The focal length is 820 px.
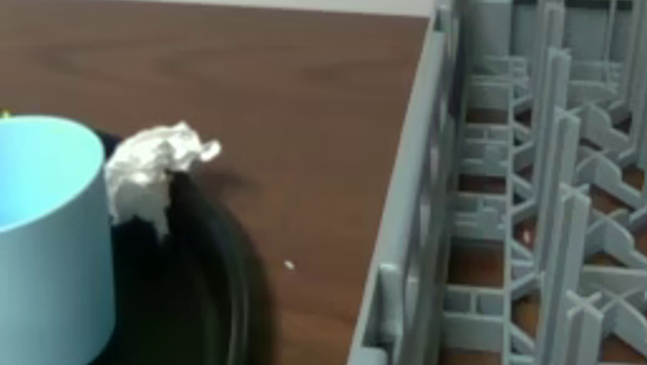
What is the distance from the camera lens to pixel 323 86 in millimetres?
531

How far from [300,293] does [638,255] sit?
150 millimetres

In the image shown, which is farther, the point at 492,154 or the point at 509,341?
the point at 492,154

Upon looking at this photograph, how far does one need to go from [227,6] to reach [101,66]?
123mm

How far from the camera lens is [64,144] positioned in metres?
0.321

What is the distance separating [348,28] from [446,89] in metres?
0.260

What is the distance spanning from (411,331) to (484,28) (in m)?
0.300

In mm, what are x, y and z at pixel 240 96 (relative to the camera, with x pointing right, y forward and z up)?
(-51, 523, 55)

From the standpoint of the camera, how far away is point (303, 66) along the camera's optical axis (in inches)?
21.91

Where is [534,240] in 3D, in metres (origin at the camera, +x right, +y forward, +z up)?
(0.099, 0.376, -0.027)

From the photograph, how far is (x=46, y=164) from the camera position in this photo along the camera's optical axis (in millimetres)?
328

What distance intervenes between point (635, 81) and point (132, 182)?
11.14 inches

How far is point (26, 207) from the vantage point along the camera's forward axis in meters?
0.339

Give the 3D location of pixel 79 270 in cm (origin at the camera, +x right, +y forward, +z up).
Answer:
(-8.7, 30.8, -3.1)

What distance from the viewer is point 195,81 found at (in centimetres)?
54.2

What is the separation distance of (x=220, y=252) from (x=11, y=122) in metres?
0.102

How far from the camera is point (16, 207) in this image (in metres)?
0.339

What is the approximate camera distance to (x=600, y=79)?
0.479 meters

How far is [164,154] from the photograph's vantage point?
392mm
